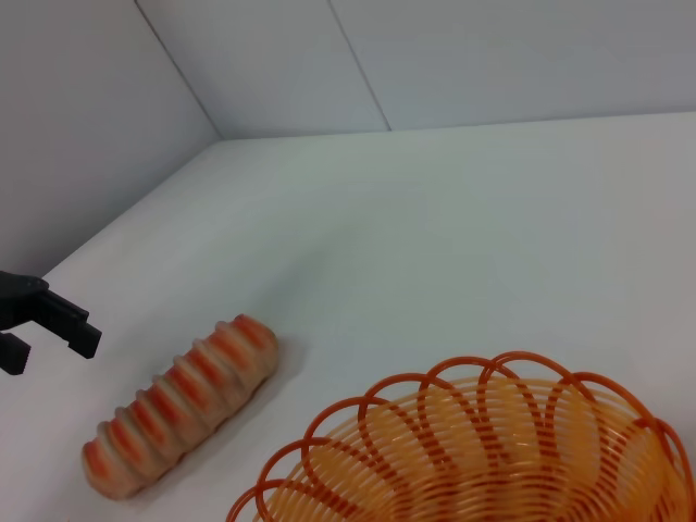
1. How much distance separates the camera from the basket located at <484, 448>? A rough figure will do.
Depth: 301 mm.
